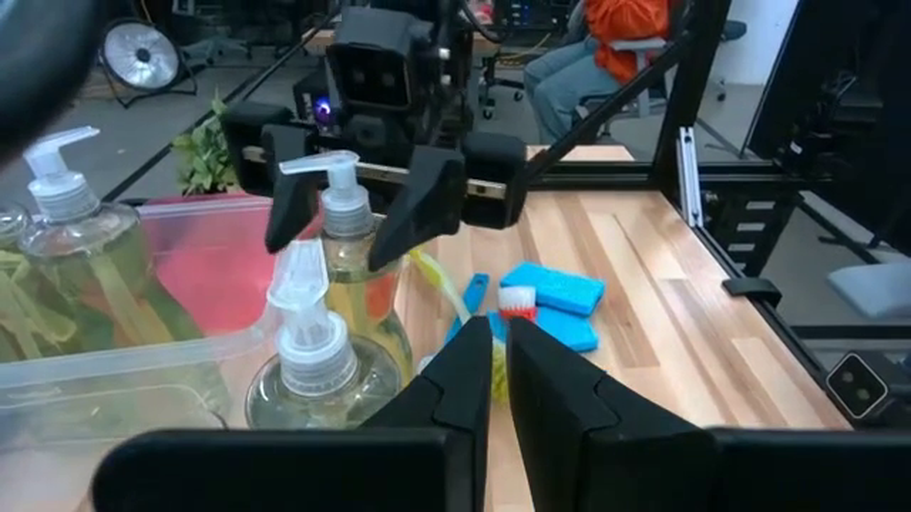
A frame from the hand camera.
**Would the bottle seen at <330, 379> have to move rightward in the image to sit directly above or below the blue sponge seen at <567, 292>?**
yes

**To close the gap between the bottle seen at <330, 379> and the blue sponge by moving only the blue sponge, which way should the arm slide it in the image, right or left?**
left

